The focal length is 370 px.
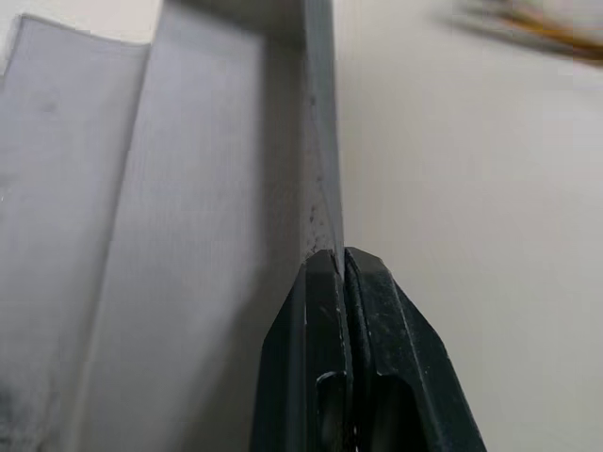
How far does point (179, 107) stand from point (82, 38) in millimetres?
51

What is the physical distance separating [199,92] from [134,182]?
45mm

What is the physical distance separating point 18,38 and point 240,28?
3.30 inches

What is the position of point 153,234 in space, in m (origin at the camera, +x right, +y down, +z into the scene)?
(-0.042, 0.002, 0.106)

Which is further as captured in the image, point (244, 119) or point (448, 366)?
point (244, 119)

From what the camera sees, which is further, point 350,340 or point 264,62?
point 264,62

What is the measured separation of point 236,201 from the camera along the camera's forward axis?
115 millimetres

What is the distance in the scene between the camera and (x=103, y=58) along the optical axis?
13.6cm

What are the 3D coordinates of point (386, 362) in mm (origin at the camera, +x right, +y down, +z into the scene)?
(13, 21, 59)

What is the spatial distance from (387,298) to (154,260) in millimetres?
65

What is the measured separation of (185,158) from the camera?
12.3 centimetres

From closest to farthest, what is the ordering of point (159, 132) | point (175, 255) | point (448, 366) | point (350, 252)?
point (448, 366)
point (350, 252)
point (175, 255)
point (159, 132)

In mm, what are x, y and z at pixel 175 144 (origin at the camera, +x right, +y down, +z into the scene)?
(-42, -28, 125)

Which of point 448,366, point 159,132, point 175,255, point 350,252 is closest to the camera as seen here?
point 448,366

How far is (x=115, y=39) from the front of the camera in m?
0.140

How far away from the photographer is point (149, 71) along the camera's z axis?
132mm

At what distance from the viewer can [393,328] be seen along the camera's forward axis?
6.4 centimetres

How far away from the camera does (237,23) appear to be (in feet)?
0.504

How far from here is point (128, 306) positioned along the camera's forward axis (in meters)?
0.093

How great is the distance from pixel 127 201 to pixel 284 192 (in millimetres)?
48

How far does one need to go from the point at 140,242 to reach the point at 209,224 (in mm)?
20

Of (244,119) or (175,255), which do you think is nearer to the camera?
(175,255)

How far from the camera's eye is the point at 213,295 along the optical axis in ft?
0.321
